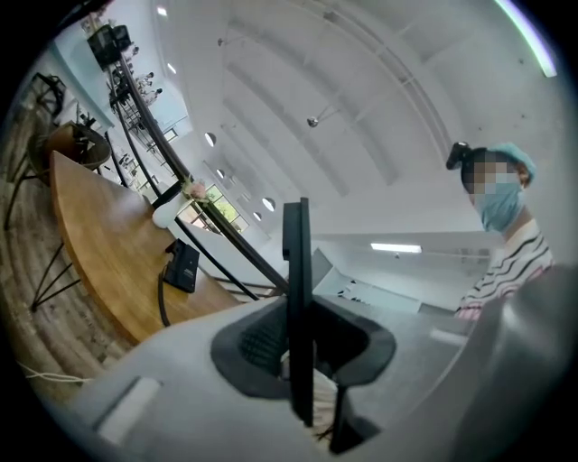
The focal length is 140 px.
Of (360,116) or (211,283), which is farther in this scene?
(360,116)

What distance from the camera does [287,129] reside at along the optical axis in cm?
353.4

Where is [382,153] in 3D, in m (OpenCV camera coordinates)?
(1.878, -1.626, 2.368)

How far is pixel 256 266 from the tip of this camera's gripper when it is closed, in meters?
0.958

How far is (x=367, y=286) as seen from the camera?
371.1 cm

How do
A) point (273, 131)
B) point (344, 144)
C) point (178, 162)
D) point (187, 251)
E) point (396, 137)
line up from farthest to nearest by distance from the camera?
point (273, 131) → point (344, 144) → point (396, 137) → point (178, 162) → point (187, 251)

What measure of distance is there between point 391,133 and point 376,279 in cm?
364.6

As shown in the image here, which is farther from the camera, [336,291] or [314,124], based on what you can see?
[336,291]

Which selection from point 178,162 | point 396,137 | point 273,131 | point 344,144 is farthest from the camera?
point 273,131

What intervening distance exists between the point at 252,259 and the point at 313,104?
3639mm

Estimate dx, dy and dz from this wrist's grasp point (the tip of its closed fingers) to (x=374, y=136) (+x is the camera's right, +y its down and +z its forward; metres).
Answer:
(1.638, -1.973, 2.114)

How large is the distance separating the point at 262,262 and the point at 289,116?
4.148m

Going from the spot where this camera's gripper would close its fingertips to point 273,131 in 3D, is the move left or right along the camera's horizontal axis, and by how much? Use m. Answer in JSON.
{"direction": "left", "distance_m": 0.684}

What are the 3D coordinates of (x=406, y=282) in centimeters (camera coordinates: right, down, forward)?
(283.0, 131.8, 271.3)

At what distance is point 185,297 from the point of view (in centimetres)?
44.3

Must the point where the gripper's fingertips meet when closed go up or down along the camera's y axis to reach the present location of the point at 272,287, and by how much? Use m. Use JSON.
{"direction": "down", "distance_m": 1.219}

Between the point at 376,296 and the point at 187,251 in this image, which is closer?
the point at 187,251

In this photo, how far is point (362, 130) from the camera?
2.274 meters

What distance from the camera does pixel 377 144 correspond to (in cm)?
229.9

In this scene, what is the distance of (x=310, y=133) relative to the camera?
3.216 m

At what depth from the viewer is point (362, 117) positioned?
2.067m

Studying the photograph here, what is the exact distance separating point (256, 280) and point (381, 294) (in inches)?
131.01

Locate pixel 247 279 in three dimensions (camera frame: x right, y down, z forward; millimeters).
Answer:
(-919, 968, 2530)

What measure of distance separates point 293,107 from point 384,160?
2.665 metres

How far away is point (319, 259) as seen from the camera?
180.67 inches

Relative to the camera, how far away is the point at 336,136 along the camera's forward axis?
2805 mm

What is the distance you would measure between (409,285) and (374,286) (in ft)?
3.374
